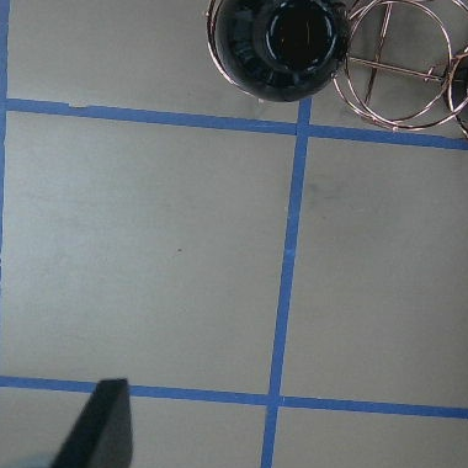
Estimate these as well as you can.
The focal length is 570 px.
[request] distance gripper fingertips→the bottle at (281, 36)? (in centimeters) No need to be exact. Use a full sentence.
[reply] From the fingertips, the distance to the bottle at (281, 36) comes to 12 cm.
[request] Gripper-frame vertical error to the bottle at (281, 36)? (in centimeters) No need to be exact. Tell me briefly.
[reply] It's 10 cm up.
